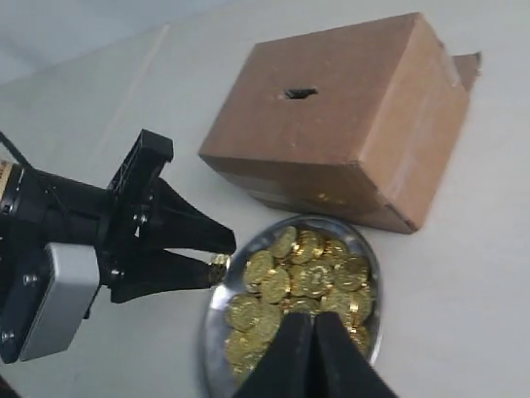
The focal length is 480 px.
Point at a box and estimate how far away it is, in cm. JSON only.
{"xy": [337, 124], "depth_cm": 35.2}
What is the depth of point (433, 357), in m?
0.340
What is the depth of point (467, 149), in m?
0.407
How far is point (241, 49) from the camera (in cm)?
75.2
